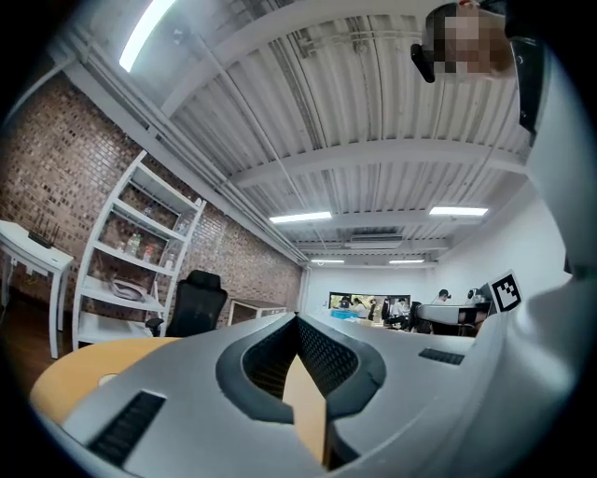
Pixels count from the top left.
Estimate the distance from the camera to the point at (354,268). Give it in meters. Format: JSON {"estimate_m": 5.33}
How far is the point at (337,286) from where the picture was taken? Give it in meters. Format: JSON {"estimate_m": 5.34}
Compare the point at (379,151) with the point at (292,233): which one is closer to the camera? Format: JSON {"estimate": "point at (379,151)"}
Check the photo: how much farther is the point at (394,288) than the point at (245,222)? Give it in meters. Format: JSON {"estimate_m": 1.47}
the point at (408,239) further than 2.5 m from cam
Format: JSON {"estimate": true}
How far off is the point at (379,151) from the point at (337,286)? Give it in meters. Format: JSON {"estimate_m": 4.92}
